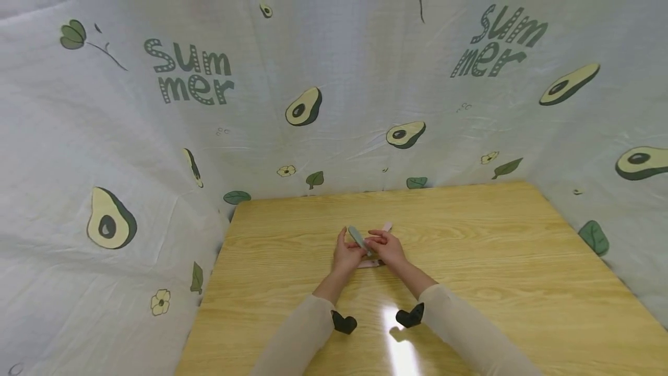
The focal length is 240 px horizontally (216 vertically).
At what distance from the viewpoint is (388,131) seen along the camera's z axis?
2.044 ft

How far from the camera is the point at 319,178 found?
77.7cm

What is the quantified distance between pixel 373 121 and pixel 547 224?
1.955 feet

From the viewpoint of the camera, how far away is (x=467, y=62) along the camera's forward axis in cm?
47.5

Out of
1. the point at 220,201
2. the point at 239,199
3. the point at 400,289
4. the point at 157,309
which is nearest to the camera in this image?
the point at 157,309

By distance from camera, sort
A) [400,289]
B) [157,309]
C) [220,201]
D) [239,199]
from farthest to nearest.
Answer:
[239,199], [220,201], [400,289], [157,309]

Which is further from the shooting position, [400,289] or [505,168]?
[505,168]

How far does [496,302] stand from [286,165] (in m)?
0.639

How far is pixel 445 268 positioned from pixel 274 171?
1.816ft

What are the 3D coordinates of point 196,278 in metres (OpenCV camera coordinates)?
(-0.329, 0.241, 0.574)

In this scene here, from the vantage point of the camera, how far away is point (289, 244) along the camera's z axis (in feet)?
2.305

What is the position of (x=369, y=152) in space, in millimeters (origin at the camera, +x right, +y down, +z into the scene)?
(103, -113, 679)

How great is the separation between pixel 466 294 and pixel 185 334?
653 mm

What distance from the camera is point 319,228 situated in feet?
2.400

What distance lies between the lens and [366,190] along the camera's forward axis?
83.6cm

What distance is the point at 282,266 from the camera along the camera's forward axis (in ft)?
2.138

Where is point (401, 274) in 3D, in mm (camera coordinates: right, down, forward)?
(144, 201, 503)

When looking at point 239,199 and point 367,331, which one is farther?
point 239,199

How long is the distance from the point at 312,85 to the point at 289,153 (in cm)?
21.4

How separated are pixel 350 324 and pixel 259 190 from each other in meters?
0.533

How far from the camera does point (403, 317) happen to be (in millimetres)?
452

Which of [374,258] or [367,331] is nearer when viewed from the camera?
[367,331]

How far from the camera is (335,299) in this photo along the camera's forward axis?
1.583ft
